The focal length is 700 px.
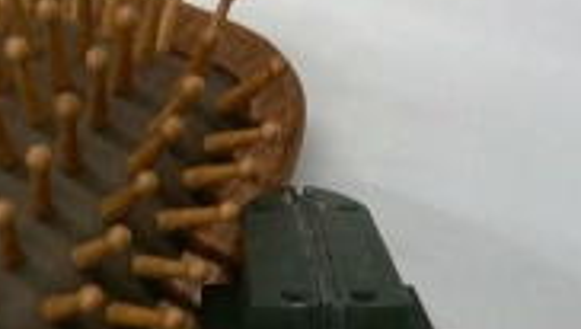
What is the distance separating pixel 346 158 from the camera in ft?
0.418

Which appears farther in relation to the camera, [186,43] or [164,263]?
[186,43]

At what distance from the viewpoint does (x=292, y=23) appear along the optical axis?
14.3 cm

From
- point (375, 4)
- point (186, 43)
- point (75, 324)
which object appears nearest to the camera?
point (75, 324)

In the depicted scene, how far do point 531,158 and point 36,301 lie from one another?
0.288 feet

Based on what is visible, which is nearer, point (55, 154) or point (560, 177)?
point (55, 154)

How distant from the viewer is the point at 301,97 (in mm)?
107

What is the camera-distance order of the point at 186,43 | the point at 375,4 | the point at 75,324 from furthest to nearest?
the point at 375,4 > the point at 186,43 > the point at 75,324

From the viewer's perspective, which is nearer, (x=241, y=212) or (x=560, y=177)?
(x=241, y=212)

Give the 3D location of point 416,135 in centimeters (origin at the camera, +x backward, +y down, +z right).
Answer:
(-12.9, -0.5, 2.3)

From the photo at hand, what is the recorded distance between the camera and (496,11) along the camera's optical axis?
14.4 cm

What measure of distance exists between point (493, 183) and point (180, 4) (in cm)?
6.2

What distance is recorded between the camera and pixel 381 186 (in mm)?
124

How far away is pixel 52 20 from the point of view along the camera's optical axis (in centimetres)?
9.7

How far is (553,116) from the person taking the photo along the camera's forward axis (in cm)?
13.1

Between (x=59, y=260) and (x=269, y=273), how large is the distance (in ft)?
0.094

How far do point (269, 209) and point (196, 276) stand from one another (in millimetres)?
14

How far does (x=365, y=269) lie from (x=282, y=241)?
1.1 centimetres

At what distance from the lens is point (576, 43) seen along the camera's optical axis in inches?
5.49

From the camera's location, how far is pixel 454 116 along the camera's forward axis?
13.1 centimetres

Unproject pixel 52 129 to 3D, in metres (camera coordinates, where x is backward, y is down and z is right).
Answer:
(-0.097, -0.005, -0.034)

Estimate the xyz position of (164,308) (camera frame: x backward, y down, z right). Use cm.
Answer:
(-8.7, 1.8, -1.6)

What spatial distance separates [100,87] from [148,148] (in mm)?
12
